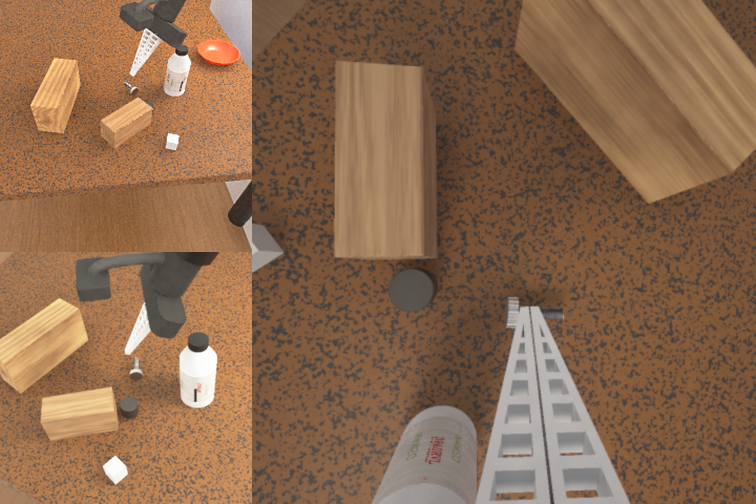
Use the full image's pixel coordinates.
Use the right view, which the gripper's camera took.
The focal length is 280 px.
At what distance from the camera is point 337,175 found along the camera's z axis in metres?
0.161

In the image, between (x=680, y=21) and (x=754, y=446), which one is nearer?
(x=680, y=21)

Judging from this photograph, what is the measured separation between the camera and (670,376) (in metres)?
0.231

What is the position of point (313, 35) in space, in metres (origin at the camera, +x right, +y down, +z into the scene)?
(-0.143, -0.163, 0.219)

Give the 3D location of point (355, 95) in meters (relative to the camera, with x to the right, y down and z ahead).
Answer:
(-0.084, -0.090, 0.165)

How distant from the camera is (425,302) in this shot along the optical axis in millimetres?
194

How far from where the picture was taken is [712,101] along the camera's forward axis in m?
0.158

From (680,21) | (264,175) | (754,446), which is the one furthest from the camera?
(754,446)

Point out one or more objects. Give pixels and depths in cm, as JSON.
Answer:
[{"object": "bolt", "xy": [514, 311], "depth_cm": 19.9}, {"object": "block", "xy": [384, 163], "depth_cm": 16.4}, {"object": "cylinder", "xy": [412, 289], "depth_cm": 19.4}]

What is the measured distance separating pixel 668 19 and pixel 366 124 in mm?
185

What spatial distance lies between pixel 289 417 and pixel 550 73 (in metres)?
0.318

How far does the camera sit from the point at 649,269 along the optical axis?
0.235 m

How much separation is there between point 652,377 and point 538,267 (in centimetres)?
13.4

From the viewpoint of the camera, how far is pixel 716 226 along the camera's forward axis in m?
0.243

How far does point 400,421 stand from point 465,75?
0.891 ft

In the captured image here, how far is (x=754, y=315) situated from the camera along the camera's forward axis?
24.2 cm

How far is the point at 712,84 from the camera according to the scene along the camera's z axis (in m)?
0.159

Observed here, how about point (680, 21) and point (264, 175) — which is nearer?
point (680, 21)
